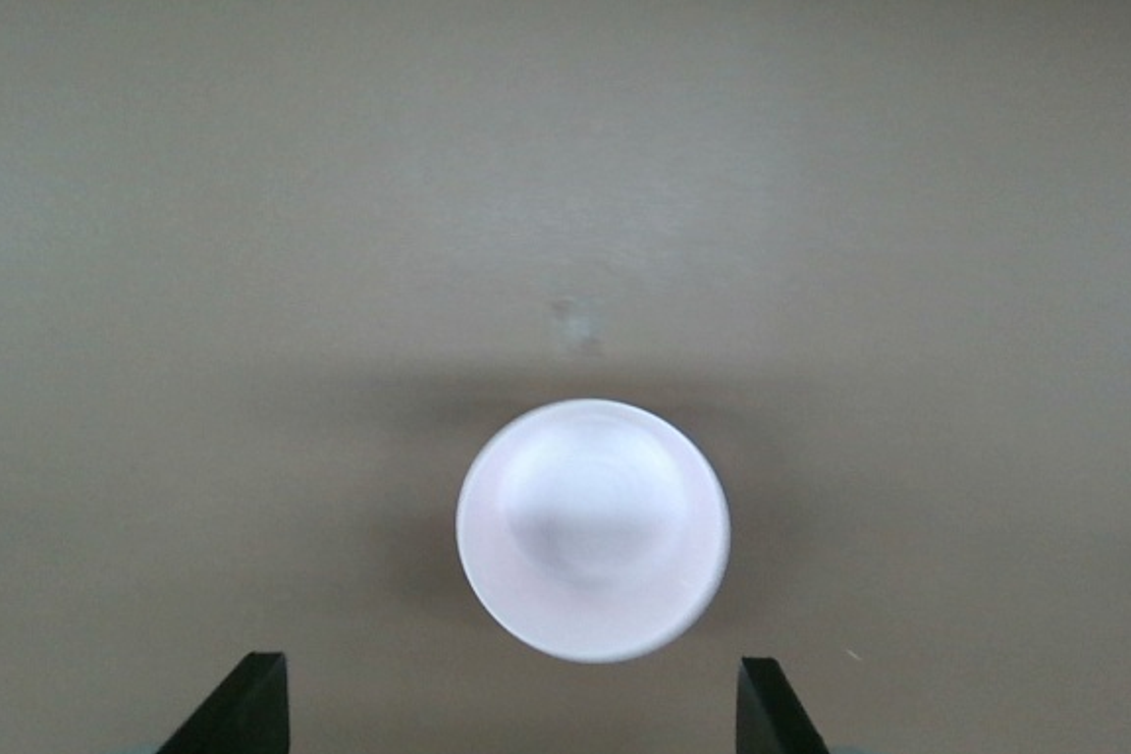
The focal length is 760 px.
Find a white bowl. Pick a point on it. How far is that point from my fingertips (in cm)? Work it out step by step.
Where the fingertips would meet: at (516, 671), depth ≈ 16.4 cm
White bowl: at (590, 507), depth ≈ 39.0 cm
Ahead = object depth - fingertip depth = 39.0 - 16.4 = 22.6 cm
Right of the fingertips ≈ 2.4 cm
Down from the fingertips ≈ 0.1 cm
Total distance = √(ahead² + right² + down²) = √(22.6² + 2.4² + 0.1²) = 22.7 cm
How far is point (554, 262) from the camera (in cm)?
37.5
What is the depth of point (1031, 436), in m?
0.378
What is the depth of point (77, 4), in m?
0.367
